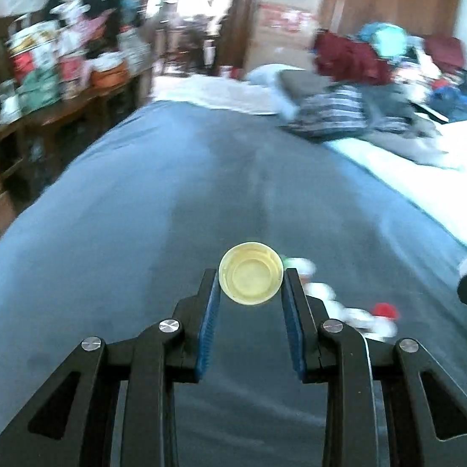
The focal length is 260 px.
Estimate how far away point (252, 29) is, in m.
1.308
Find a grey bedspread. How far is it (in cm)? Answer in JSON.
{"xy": [184, 182], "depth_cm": 41.8}
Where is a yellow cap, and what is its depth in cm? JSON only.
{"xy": [250, 269], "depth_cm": 11.4}
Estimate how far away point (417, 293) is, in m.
0.314
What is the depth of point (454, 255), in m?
0.428
